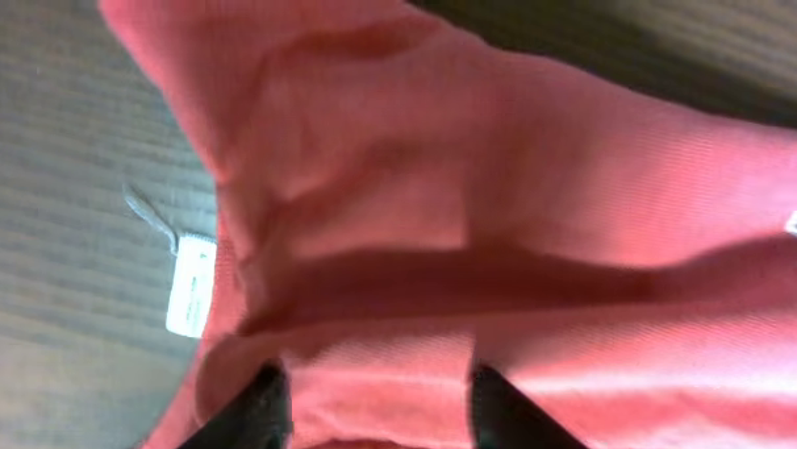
is the white tag near [190, 298] down or up from the red cloth near [485, 210] in the frame
down
Which way along the image's horizontal axis does the white tag near [190, 298] need to go to meet the red cloth near [485, 210]? Reply with left or right.
right
